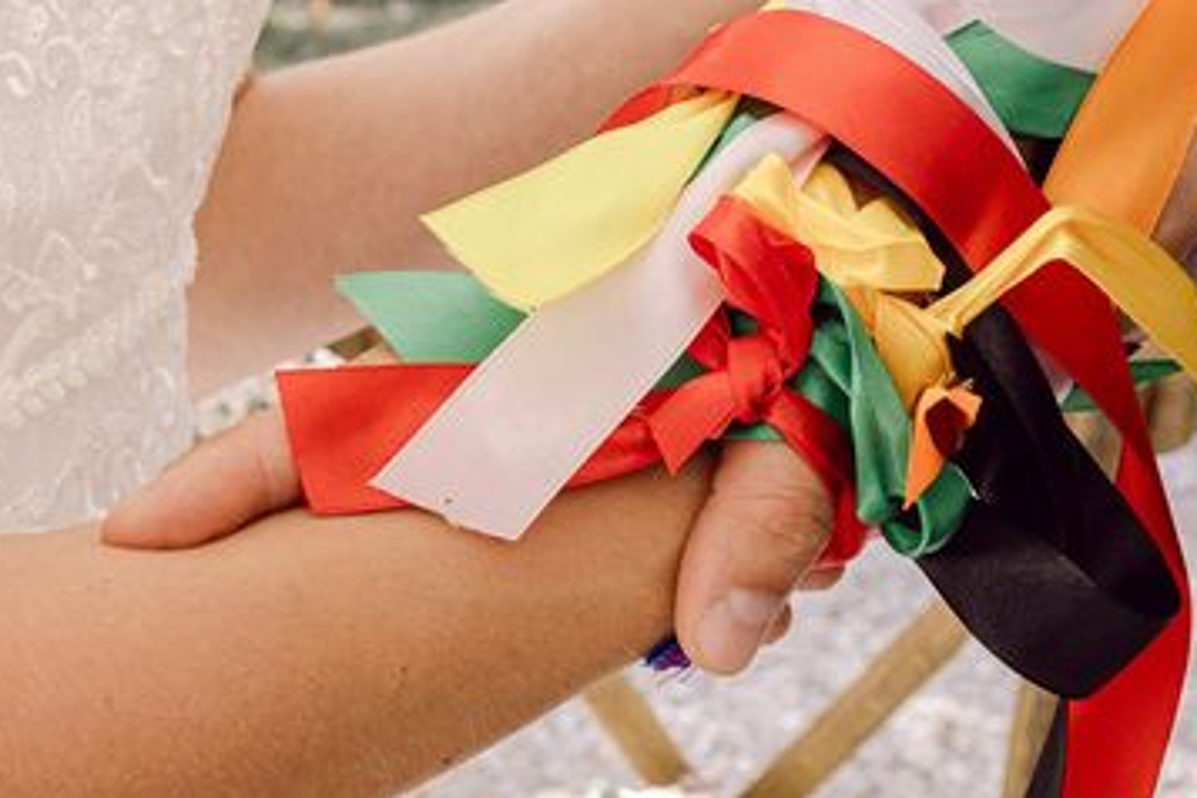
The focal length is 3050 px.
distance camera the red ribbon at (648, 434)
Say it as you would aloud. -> Sixty-five centimetres.
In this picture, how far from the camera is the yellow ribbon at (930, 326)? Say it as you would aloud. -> Sixty-four centimetres.
